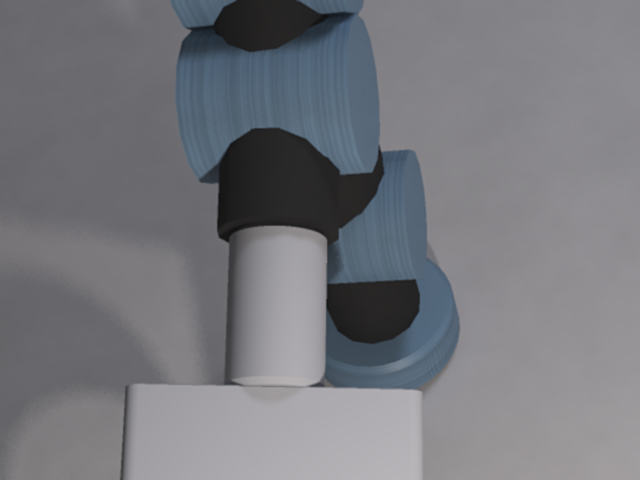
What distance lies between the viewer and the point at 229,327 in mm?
629

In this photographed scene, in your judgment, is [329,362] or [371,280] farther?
[329,362]

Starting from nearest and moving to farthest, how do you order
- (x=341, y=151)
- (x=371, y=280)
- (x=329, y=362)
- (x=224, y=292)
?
(x=341, y=151) < (x=371, y=280) < (x=329, y=362) < (x=224, y=292)

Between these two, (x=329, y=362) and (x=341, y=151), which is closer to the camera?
(x=341, y=151)

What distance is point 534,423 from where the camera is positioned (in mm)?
838

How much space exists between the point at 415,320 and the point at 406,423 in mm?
255

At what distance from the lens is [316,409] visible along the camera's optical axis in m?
0.61

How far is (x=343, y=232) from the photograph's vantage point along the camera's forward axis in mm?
772

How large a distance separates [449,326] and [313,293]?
0.25m

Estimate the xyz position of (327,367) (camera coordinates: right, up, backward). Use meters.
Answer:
(0.005, -0.082, -0.866)

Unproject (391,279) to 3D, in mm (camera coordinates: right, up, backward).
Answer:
(42, -23, -793)

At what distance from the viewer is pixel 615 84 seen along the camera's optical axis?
3.283 ft

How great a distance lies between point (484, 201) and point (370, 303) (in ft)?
0.56

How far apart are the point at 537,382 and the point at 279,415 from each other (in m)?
0.29

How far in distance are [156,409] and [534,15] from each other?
0.58 metres

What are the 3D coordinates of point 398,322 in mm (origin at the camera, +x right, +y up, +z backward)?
(50, -52, -851)

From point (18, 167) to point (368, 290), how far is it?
1.302 feet

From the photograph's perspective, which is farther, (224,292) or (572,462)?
(224,292)

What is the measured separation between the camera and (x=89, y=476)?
887 mm

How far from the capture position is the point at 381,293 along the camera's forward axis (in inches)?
32.39

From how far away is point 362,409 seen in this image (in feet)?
2.01

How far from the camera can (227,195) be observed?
63.9 cm

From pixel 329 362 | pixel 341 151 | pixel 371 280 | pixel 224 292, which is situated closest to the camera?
pixel 341 151
